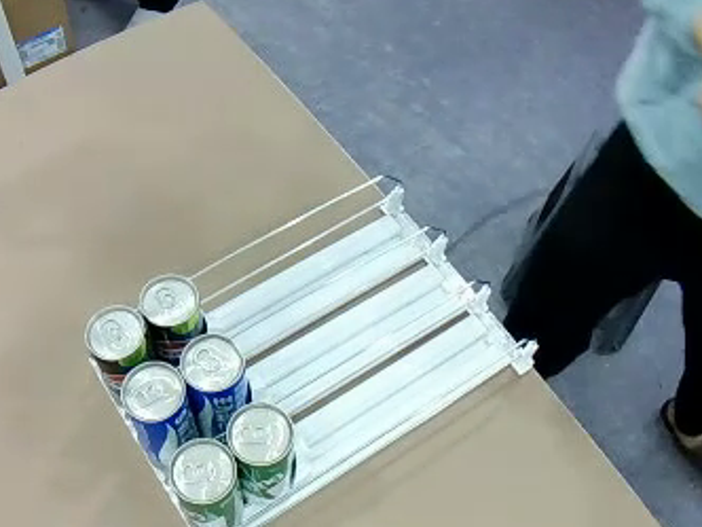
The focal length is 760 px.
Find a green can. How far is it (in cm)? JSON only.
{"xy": [261, 437], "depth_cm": 58.0}
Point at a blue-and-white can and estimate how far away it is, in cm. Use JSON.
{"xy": [153, 390], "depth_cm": 58.8}
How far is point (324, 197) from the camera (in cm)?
85.0
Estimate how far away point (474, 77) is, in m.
2.154
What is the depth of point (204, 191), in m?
0.845
